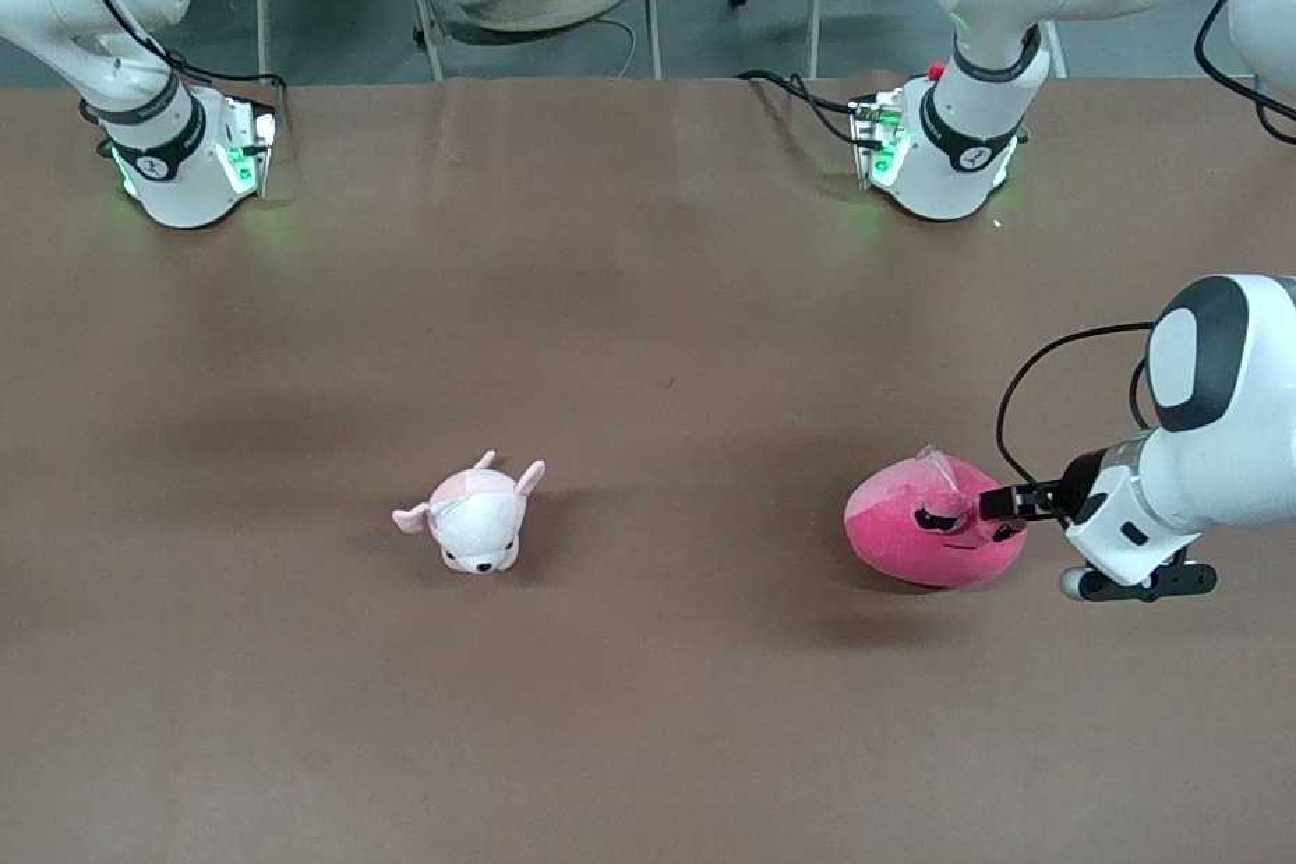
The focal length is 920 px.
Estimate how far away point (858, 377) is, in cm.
119.2
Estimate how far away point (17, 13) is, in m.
0.96
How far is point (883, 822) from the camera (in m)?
1.00
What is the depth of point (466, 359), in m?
1.21
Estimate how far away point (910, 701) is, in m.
1.04
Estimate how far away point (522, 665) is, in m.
1.07
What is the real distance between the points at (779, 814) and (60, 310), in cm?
112.3
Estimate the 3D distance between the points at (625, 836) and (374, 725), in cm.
30.8
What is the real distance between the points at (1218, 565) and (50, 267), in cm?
155.7
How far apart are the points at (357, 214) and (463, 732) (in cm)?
73.6
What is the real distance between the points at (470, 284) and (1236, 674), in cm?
104.0
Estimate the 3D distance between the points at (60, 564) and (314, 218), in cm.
57.2
